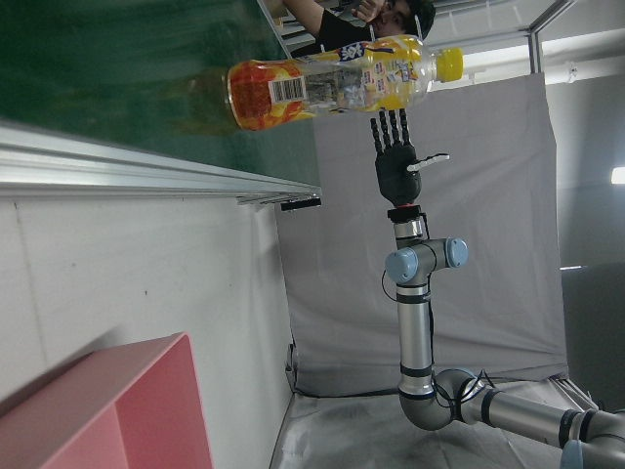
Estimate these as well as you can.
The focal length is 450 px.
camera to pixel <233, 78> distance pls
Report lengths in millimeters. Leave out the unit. 431
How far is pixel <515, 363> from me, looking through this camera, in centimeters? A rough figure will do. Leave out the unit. 154
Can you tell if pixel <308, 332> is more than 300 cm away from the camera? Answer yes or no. No.
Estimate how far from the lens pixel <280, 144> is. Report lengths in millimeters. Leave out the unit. 704
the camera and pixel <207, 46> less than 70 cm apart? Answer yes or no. Yes.
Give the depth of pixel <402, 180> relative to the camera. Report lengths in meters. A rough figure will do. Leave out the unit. 1.16
